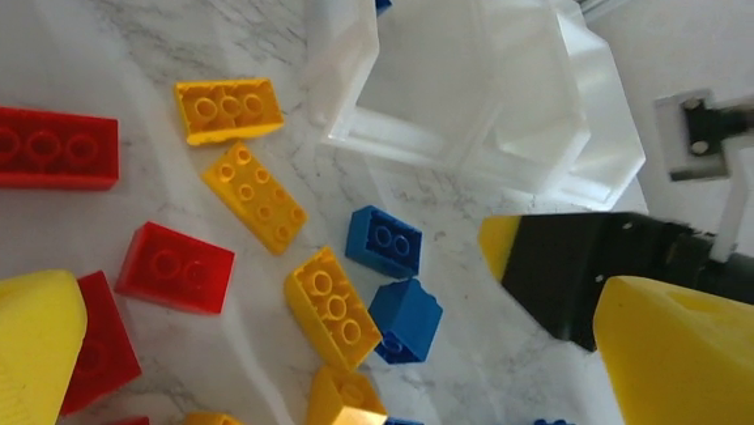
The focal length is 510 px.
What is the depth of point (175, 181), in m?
0.282
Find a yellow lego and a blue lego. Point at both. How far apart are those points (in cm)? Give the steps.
Yellow lego: at (238, 178), depth ≈ 29.4 cm
Blue lego: at (383, 243), depth ≈ 33.1 cm
Offset across the image ≈ 9.8 cm
Depth offset = 33.1 − 29.4 = 3.7 cm
Total distance = √(offset across the image² + depth offset²) = √(9.8² + 3.7²) = 10.5 cm
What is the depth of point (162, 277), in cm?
23.7
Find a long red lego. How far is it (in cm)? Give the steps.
Pixel: (9, 148)
Edges: (34, 187), (42, 112)
Size in pixels = √((42 − 34)² + (187 − 112)²) = 75 px
Physical size ≈ 3.4 cm
Depth = focal length × physical size / size in pixels = 510 × 3.4 / 75 = 23.1 cm
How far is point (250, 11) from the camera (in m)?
0.362
